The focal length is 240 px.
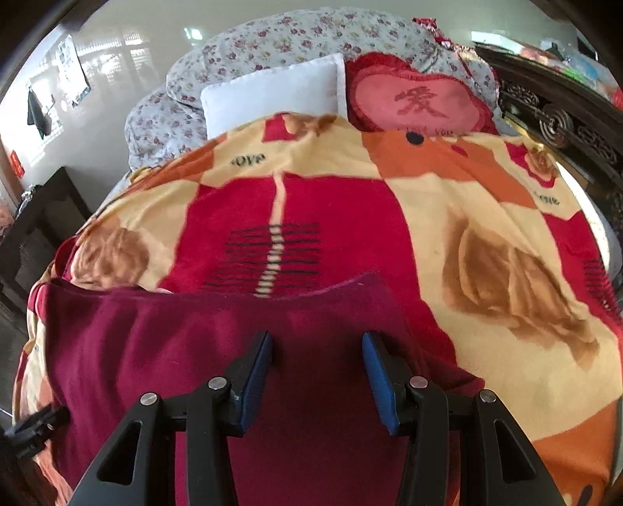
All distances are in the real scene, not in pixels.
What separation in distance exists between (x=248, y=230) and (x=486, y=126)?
2.022ft

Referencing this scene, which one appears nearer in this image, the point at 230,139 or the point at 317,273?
the point at 317,273

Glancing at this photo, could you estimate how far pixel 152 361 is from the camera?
0.117 metres

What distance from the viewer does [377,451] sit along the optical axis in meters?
0.090

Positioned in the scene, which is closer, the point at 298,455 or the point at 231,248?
the point at 298,455

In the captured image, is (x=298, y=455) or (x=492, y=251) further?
(x=492, y=251)

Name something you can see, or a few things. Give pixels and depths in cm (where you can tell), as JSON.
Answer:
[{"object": "garment", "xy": [163, 343], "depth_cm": 12.5}, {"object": "heart-shaped red cushion", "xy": [421, 101], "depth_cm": 42.7}, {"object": "white pillow", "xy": [272, 93], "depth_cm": 45.6}, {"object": "blanket", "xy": [486, 233], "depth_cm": 19.9}, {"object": "floral quilt", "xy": [295, 35]}, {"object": "carved dark headboard", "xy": [561, 124]}]

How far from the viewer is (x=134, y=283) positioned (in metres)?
0.232

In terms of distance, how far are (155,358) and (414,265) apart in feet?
0.671

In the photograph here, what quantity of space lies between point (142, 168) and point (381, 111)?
679mm

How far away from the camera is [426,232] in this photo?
0.656 ft

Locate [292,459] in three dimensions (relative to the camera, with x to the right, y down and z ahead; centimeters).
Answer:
(-1.0, 8.7, 8.9)

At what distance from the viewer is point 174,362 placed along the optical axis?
0.115m

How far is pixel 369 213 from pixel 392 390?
0.612 feet

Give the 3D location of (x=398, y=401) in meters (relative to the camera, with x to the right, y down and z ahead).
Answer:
(0.028, 0.041, 0.068)

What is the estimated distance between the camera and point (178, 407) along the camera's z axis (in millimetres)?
66

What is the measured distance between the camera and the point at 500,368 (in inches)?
4.35

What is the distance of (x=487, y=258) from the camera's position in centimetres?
18.6
